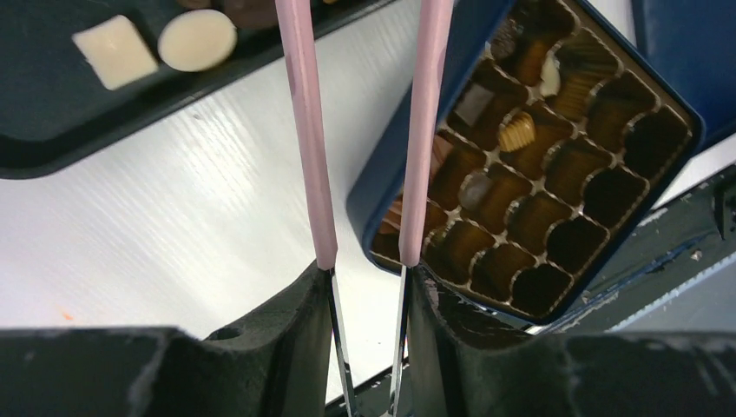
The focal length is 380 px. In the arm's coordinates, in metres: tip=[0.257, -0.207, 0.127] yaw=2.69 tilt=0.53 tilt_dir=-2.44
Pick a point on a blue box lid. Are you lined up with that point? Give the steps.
Blue box lid: pixel (686, 28)
Where the gripper would land: (329, 170)
Offset right in the image ~ 0.267 m
Offset up in the image ~ 0.089 m
Image right, in the arm's axes = (cos(yaw), sin(yaw)) = (cos(2.69), sin(2.69)) = (-0.900, 0.436)
Image up, in the arm's axes = (-sin(yaw), cos(yaw)) = (-0.436, -0.900)
Move = offset right * image right + offset up * image up = 0.267 * (-0.900, 0.436) + 0.089 * (-0.436, -0.900) = (-0.279, 0.036) m
Goal = tip + move = (0.257, -0.207) + (-0.279, 0.036) = (-0.022, -0.171) m
Length of the move = sqrt((-0.279)**2 + 0.036**2) = 0.281 m
Lined up (within 0.02 m)? 0.281 >= 0.02, so no
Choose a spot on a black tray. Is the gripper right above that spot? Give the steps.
Black tray: pixel (65, 117)
Where the gripper would land: (329, 170)
Offset right in the image ~ -0.144 m
Offset up in the image ~ 0.042 m
Image right, in the arm's axes = (cos(yaw), sin(yaw)) = (cos(2.69), sin(2.69)) = (-0.900, 0.436)
Image up, in the arm's axes = (-sin(yaw), cos(yaw)) = (-0.436, -0.900)
Move = offset right * image right + offset up * image up = -0.144 * (-0.900, 0.436) + 0.042 * (-0.436, -0.900) = (0.111, -0.101) m
Goal = tip + move = (0.257, -0.207) + (0.111, -0.101) = (0.368, -0.308) m
Length of the move = sqrt(0.111**2 + (-0.101)**2) = 0.150 m
Lined up (within 0.02 m)? 0.150 >= 0.02, so no
